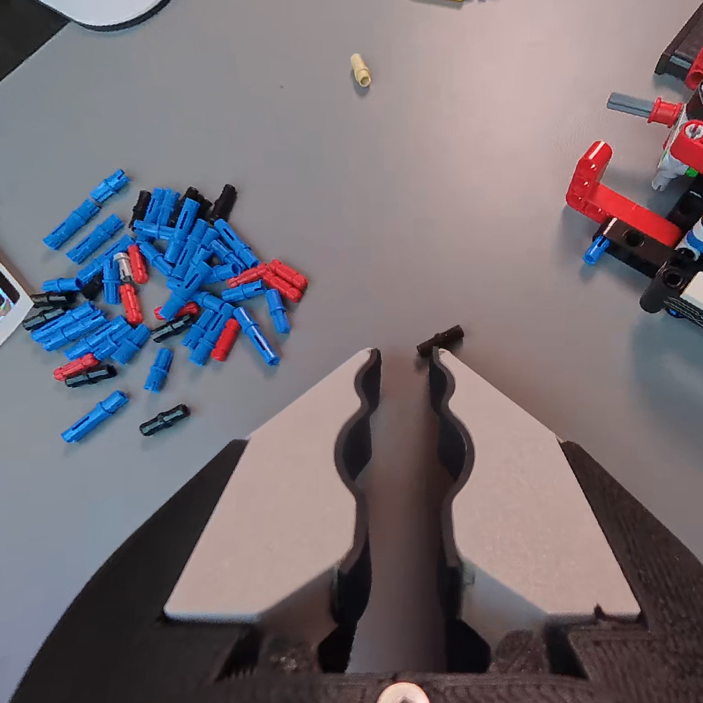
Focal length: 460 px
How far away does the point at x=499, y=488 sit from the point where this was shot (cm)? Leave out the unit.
7.9

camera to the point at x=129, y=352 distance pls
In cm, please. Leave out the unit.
17.5

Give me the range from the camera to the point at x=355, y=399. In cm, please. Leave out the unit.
10.7

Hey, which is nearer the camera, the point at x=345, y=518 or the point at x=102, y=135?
point at x=345, y=518

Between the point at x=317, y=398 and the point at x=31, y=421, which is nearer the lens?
point at x=317, y=398

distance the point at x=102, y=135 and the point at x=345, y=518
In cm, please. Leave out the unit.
20.8

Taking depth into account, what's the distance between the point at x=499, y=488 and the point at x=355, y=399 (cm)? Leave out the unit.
4.0

